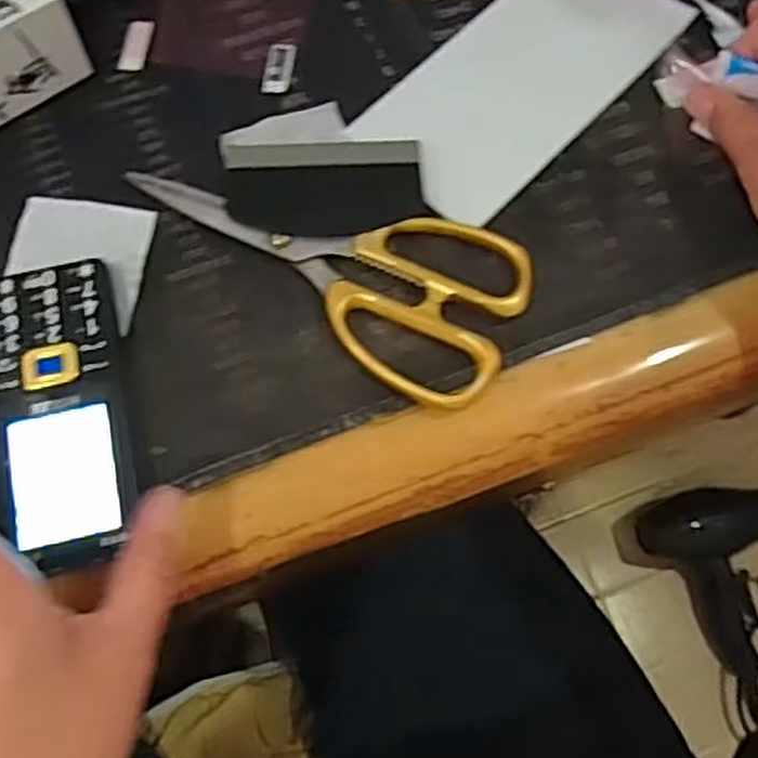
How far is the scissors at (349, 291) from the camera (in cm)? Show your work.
Edge pixels: (126, 179), (534, 279)
True size across the line of sight: about 18.5 cm
Size in pixels = sqrt((534 - 126)^2 + (279 - 179)^2) = 420 px
Focal length: about 860 px
Depth = focal length * true size / size in pixels = 860 * 18.5 / 420 = 37.9 cm
